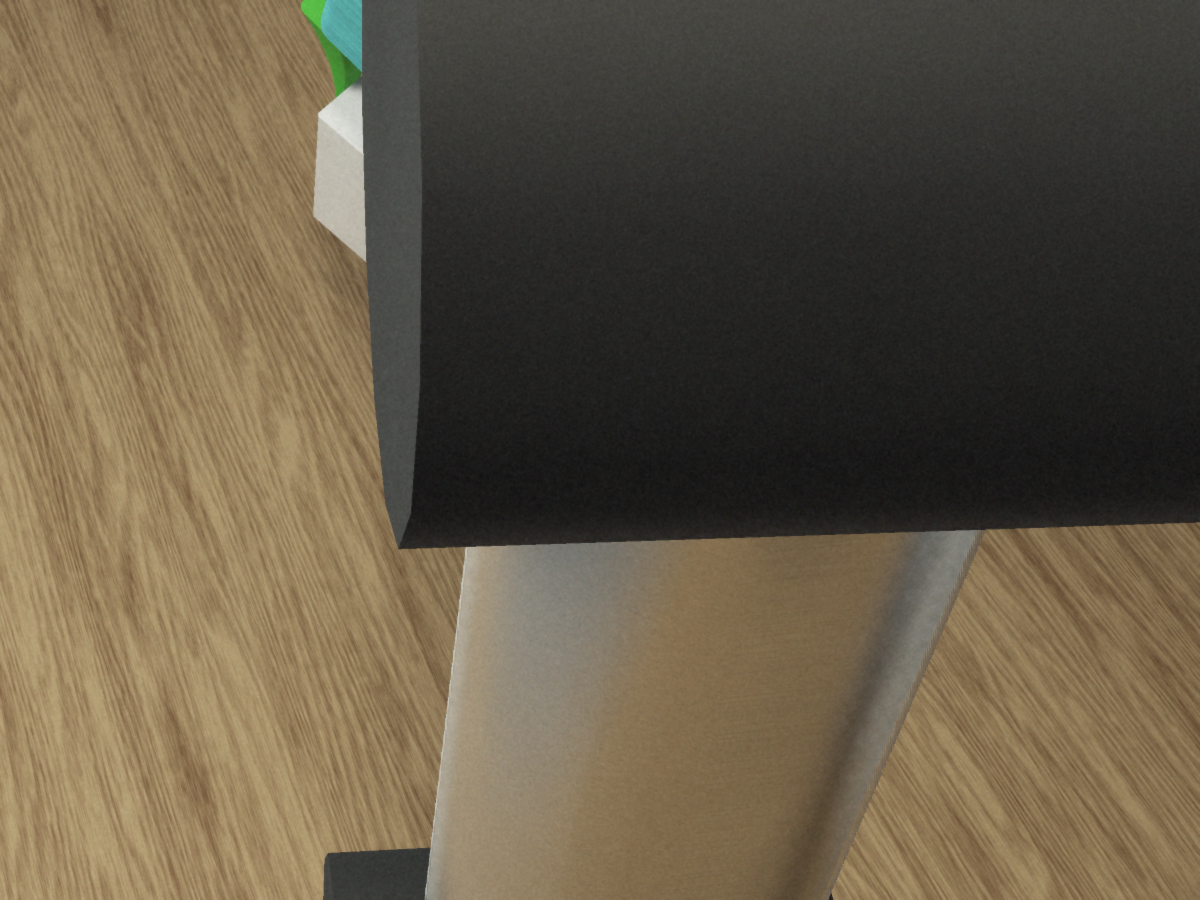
From the camera, point (x=354, y=154) is more distant than point (x=715, y=215) by 71 cm.
Comparing how far point (x=1056, y=537) and point (x=745, y=20) are from the camera, the nearer is point (x=745, y=20).
Measured in 3D, the distance from point (x=355, y=220) to point (x=745, y=20) is 76 cm.
